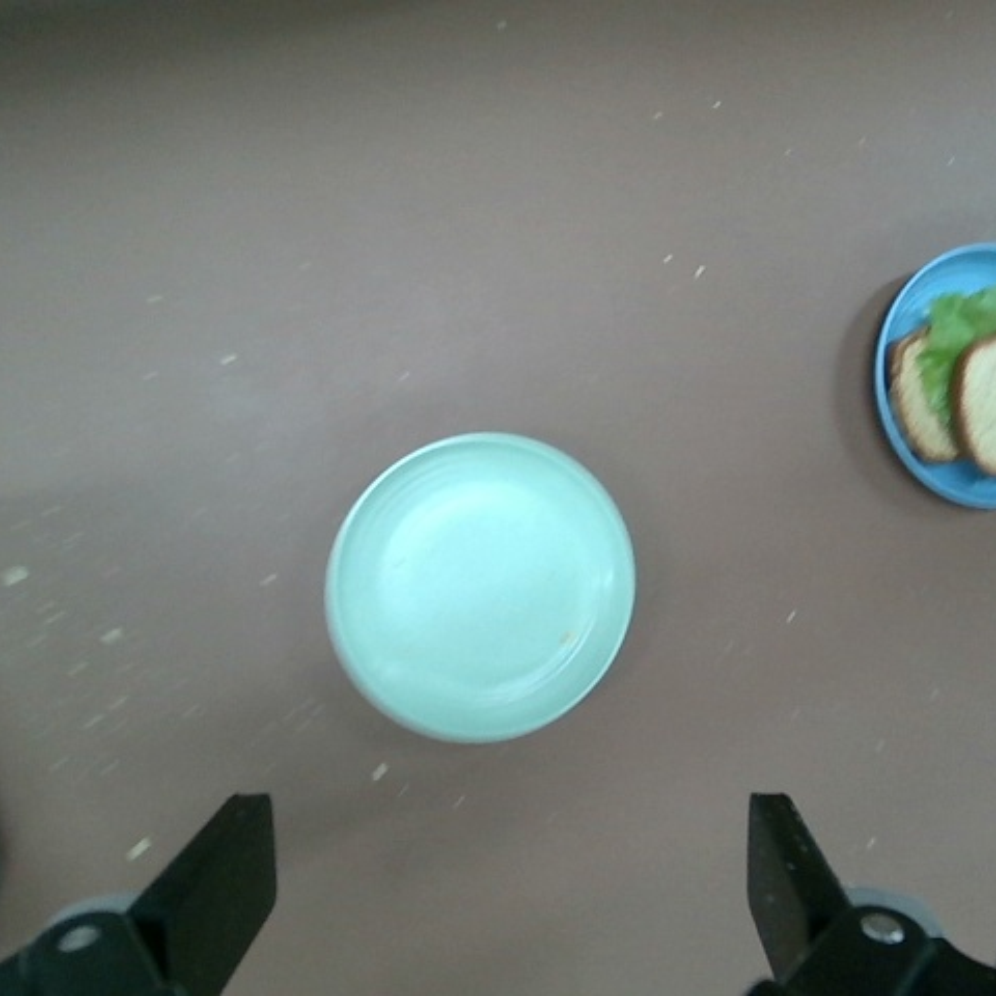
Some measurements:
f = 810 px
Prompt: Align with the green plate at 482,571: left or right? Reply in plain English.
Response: left

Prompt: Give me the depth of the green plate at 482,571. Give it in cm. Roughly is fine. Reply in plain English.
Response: The depth is 54 centimetres.

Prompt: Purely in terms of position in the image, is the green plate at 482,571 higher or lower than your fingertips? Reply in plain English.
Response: In the image, the green plate at 482,571 appears higher than the fingertips.

